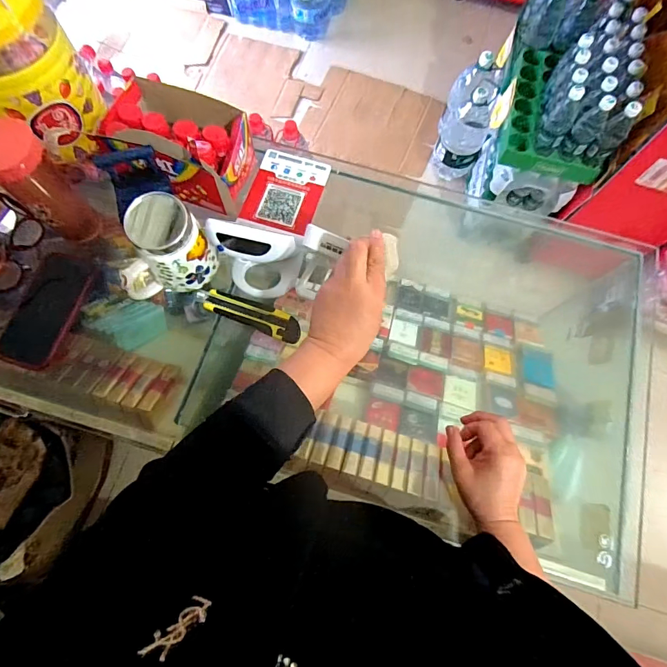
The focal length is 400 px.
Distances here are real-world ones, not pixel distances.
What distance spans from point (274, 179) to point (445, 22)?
5.626 ft

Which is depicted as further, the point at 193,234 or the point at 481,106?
the point at 481,106

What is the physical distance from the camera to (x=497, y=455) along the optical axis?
46.5 centimetres

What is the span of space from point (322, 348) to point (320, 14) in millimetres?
1829

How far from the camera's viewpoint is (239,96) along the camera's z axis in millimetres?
1664

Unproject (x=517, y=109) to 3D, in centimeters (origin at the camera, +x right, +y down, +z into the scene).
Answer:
(54.8, -66.7, 118.9)

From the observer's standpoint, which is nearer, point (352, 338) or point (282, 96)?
point (352, 338)

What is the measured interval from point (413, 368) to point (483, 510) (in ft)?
0.984

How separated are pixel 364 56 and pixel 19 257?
1.739 metres

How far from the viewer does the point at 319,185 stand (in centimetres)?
63.6

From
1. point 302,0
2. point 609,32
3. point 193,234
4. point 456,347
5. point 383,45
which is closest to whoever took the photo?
point 193,234

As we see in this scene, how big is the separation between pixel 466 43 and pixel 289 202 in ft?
5.391

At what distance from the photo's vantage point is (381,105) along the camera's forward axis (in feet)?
5.566

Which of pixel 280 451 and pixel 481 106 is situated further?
pixel 481 106

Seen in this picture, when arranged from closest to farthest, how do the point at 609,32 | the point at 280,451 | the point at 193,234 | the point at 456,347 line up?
the point at 280,451, the point at 193,234, the point at 456,347, the point at 609,32

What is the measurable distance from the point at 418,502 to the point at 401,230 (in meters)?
1.302

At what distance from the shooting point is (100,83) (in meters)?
0.925

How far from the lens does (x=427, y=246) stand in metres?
1.626

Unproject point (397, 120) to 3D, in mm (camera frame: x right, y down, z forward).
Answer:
(274, -919, 1716)

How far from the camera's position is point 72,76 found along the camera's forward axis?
0.487 metres

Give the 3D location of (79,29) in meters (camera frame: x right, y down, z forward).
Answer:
(-1.075, -1.286, 1.687)

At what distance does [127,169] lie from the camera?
55.3 centimetres

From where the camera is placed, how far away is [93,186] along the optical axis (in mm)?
680
